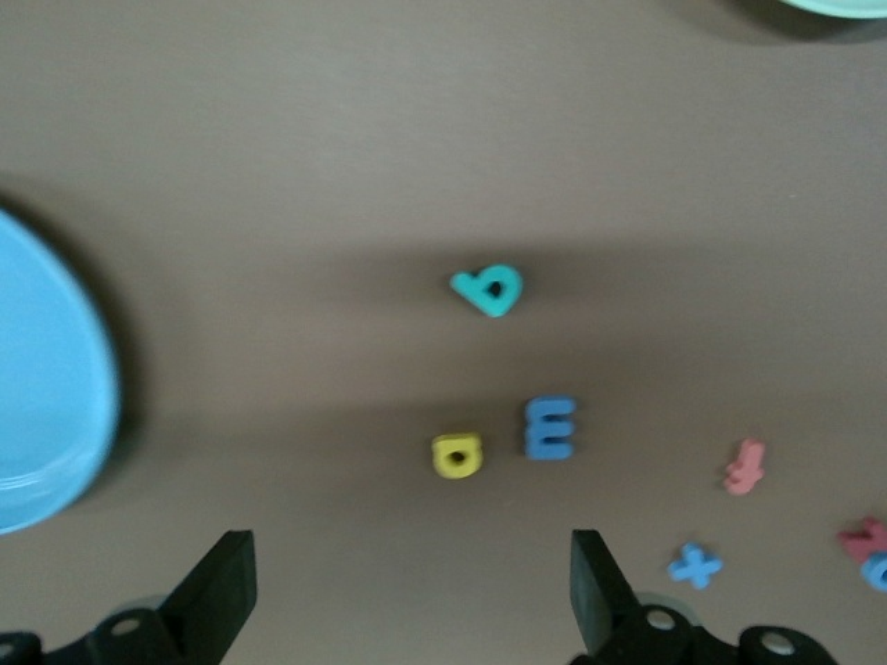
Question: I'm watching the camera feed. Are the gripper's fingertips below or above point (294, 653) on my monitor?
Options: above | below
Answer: above

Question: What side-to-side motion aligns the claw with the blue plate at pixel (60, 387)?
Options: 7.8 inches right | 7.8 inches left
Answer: 7.8 inches left

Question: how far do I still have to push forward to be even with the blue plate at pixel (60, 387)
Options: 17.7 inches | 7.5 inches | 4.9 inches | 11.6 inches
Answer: 4.9 inches

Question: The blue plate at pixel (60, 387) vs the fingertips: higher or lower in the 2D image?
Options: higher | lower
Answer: higher

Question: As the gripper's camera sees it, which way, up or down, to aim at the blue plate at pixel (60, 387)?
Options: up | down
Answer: up

